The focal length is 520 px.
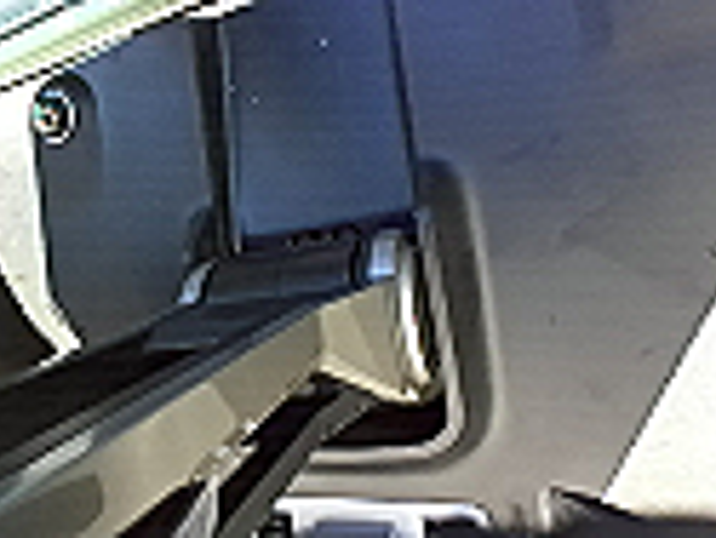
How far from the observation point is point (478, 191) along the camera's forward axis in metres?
0.396

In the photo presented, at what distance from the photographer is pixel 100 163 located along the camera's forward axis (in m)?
0.532

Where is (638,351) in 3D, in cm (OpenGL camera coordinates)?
(19.2, -5.7, -37.6)

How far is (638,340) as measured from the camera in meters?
0.376

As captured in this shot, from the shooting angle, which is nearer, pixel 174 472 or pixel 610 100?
pixel 174 472

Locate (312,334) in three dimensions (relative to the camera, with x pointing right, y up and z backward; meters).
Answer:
(-0.023, -0.033, -0.257)

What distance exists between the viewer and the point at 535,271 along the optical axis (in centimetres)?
38.8

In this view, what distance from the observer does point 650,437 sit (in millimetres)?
379

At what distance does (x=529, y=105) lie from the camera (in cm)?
39.1

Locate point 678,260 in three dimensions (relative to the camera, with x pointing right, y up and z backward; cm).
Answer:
(21.5, 0.6, -37.0)

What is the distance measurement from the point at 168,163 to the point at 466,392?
0.355 m

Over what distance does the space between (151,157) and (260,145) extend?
0.380 feet

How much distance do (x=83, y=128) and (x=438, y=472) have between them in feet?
1.596

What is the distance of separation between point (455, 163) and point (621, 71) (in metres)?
0.125

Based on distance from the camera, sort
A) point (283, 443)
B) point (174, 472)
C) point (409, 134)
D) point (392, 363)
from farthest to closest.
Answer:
point (409, 134) > point (392, 363) > point (283, 443) > point (174, 472)

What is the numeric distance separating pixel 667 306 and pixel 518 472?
0.514 feet

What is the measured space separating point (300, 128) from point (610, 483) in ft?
1.250

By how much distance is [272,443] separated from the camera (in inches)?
9.89

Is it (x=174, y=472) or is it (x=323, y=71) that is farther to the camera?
(x=323, y=71)

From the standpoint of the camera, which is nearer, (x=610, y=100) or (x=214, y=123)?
(x=610, y=100)

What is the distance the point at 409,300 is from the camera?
1.131 feet

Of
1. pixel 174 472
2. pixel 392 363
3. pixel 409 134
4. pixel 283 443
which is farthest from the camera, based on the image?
pixel 409 134

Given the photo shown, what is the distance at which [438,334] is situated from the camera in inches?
15.13
